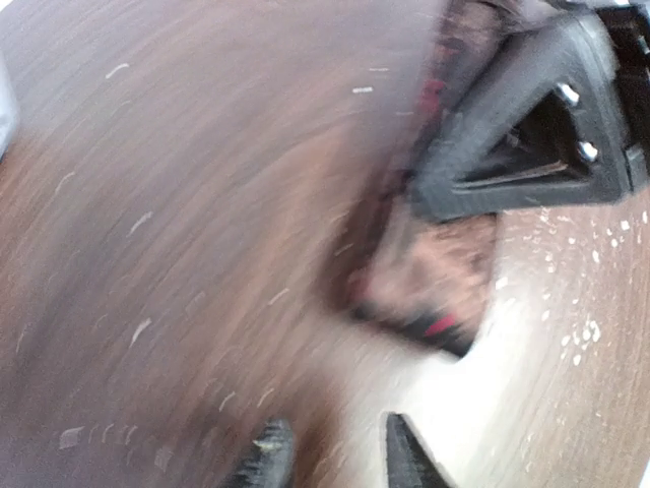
> Could you estimate how far the spot at pixel <569, 359> is from the camera?
13.7 centimeters.
> Camera distance of the spot at pixel <474, 362>?
13.2 centimeters.
> How far is the spot at pixel <508, 303> from me, looking through this camera?
14.2 centimeters.
> What's the distance between the spot at pixel <474, 362> and the spot at pixel <569, 359>?
5.8 centimeters.
